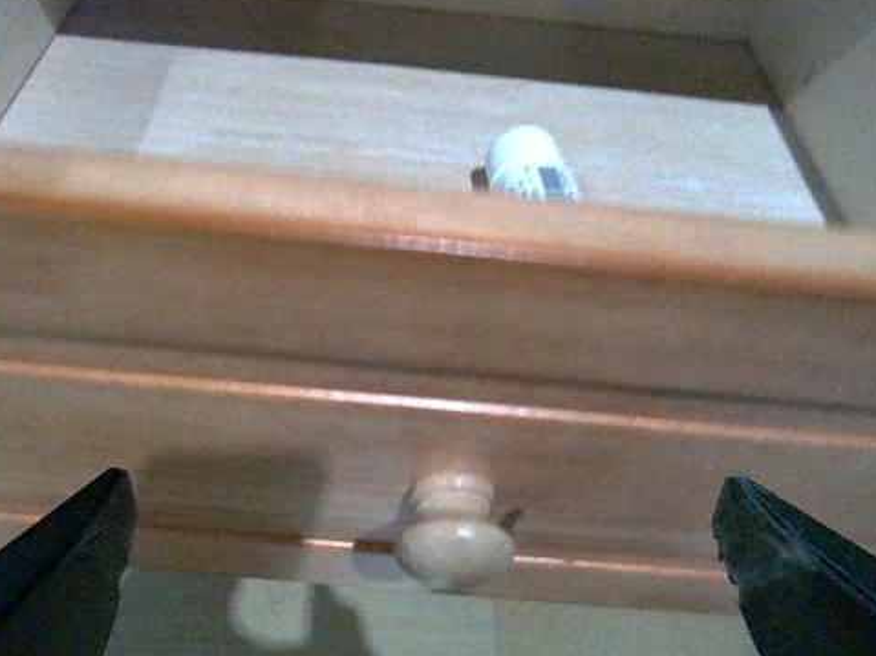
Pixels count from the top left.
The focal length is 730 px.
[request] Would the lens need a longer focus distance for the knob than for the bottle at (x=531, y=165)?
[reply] No.
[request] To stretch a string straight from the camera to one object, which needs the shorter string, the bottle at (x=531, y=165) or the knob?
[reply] The knob.
